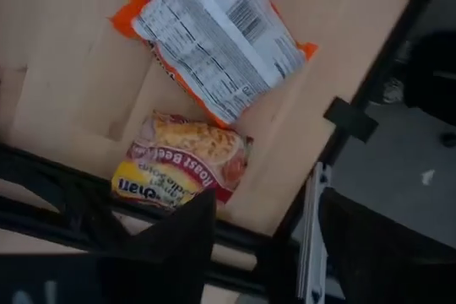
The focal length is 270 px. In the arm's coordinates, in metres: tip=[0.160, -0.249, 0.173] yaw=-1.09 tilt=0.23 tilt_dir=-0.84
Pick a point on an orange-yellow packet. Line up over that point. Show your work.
Orange-yellow packet: at (228, 51)
Where the gripper would land: (221, 130)
Error right in the picture ≈ 0.006 m
Error up in the picture ≈ 0.067 m
Picture right, in the arm's axes = (cos(yaw), sin(yaw)) = (cos(-1.09), sin(-1.09)) = (0.462, -0.887)
Picture up, in the arm's axes = (-sin(yaw), cos(yaw)) = (0.887, 0.462)
Move = error right × picture right + error up × picture up = 0.006 × (0.462, -0.887) + 0.067 × (0.887, 0.462) = (0.062, 0.026) m
Goal = tip + move = (0.160, -0.249) + (0.062, 0.026) = (0.222, -0.223) m
Distance to move = √(0.062² + 0.026²) = 0.067 m
Already lined up (within 0.02 m)? 0.067 ≥ 0.02, so no
